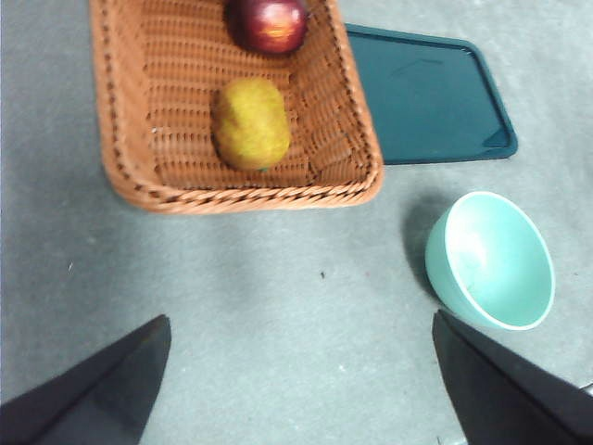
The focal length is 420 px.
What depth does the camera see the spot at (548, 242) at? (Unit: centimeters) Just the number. 48.1
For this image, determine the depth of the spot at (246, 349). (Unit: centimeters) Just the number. 29.8
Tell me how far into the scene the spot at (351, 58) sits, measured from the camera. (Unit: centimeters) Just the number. 35.7
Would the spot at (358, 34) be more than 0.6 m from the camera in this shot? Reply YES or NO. NO
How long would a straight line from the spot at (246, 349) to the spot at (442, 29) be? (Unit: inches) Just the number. 18.4
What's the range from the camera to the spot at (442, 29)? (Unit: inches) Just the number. 21.2
